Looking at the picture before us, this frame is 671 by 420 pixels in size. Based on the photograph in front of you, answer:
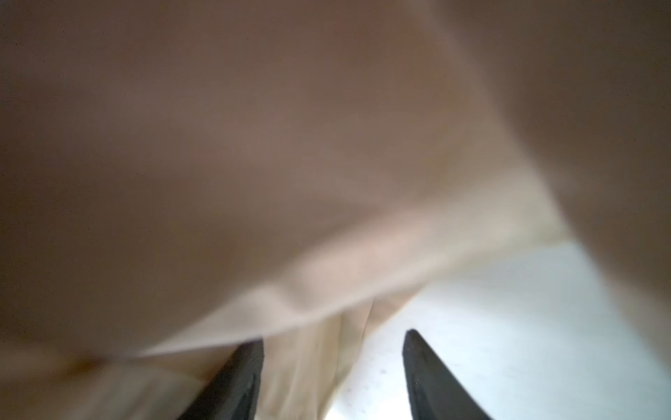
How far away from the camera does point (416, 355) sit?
8.1 cm

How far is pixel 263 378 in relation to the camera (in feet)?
0.574

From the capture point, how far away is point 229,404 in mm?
64

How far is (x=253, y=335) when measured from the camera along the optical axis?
0.161 metres

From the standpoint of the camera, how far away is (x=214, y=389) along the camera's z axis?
2.53 inches

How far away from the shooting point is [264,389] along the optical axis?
7.06 inches
